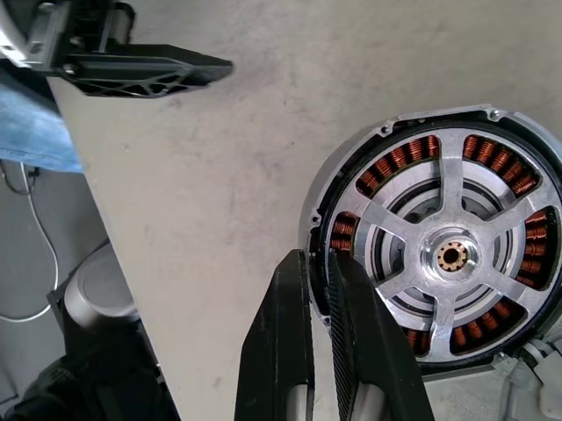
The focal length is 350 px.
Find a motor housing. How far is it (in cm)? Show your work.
Pixel: (438, 255)
Opposite edges: (430, 112), (430, 365)
Apparent size = 365 - 112 = 253 px
Real size ≈ 7.1 cm
Depth = focal length × real size / apparent size = 350 × 7.1 / 253 = 9.8 cm
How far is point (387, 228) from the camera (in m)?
0.096
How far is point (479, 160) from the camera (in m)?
0.095
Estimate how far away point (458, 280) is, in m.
0.094
